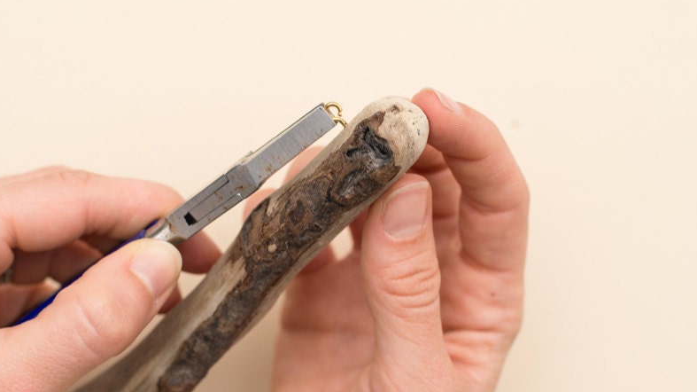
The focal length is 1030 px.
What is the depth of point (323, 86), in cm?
41.7
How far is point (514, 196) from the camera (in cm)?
35.8
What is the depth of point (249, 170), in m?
0.297
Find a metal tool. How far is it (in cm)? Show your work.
Pixel: (230, 185)
Opposite edges: (12, 324), (342, 108)
Span in pixels = √((342 - 12)² + (324 - 108)²) = 394 px
Real span ≈ 11.5 cm
Distance from the camera = focal length · real span / span in pixels = 1030 · 11.5 / 394 = 30.1 cm
